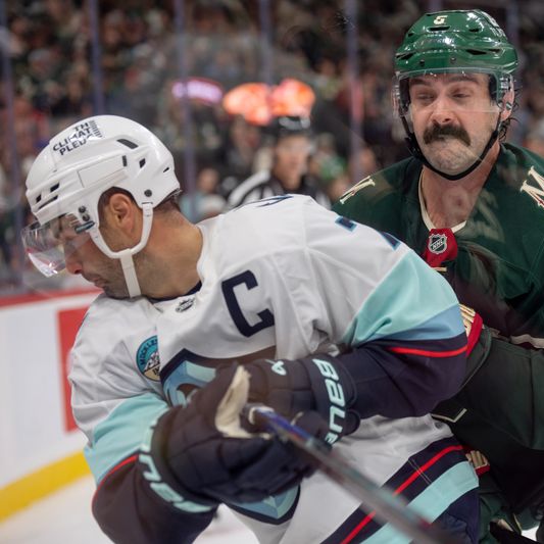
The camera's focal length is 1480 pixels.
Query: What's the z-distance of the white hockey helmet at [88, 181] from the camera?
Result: ~7.9 ft
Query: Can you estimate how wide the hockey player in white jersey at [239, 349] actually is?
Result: ~2.1 ft
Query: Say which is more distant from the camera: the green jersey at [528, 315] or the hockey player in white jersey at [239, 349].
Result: the green jersey
